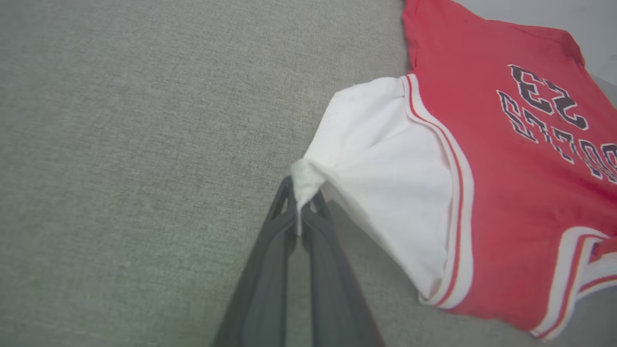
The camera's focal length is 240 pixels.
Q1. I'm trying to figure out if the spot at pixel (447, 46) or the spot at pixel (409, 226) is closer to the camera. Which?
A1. spot at pixel (409, 226)

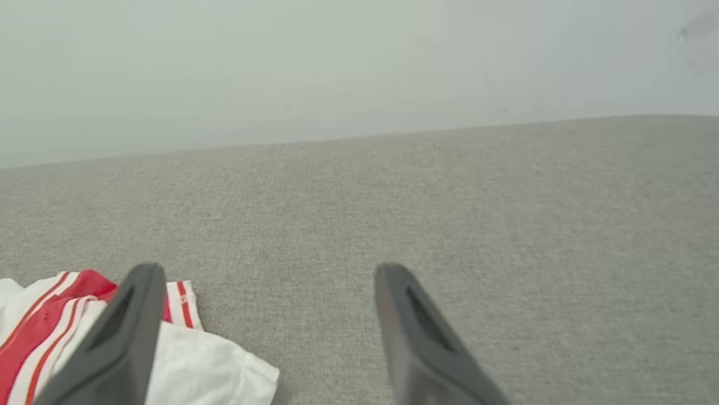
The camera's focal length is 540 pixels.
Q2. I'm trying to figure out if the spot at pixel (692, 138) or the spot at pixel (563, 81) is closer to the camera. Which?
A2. spot at pixel (692, 138)

